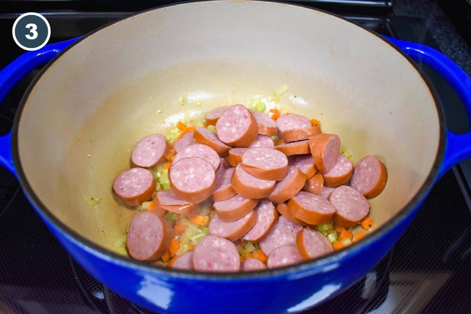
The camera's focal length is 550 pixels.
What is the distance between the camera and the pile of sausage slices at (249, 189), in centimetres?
Approximately 36.6 centimetres
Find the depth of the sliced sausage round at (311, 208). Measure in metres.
Approximately 0.359 metres
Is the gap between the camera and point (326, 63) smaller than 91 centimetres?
Yes
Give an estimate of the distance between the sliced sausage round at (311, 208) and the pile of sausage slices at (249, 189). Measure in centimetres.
Approximately 4.2 centimetres
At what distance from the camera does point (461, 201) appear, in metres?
Approximately 0.380 metres
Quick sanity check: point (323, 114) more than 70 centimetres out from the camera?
No
